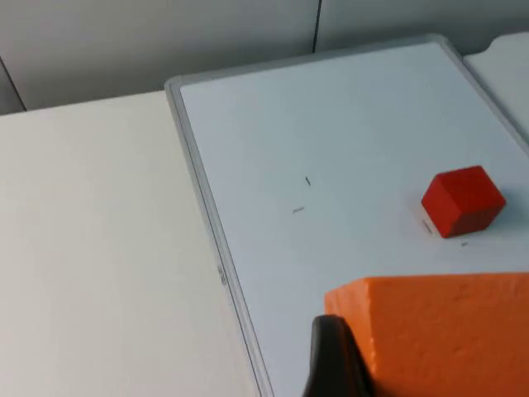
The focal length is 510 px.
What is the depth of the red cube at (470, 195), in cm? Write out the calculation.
Actual size ≈ 6.6 cm
Endpoints: (432, 219), (492, 182)
Size in pixels = √((492 − 432)² + (219 − 182)²) = 70 px
Distance from the camera = focal length × actual size / size in pixels = 510 × 6.6 / 70 = 48.1 cm
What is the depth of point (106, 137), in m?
0.589
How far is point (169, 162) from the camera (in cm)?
57.0
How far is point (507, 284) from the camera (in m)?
0.105
